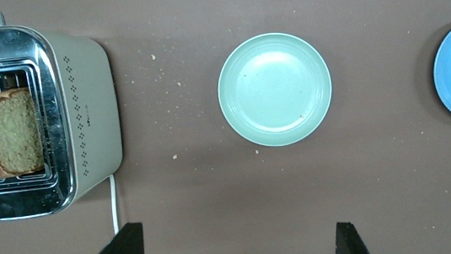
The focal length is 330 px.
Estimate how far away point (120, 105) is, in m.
0.589
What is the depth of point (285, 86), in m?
0.589
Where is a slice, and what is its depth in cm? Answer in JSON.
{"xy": [16, 154], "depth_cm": 41.0}
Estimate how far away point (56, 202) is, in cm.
42.5
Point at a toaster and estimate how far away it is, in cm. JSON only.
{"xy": [65, 70], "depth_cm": 42.9}
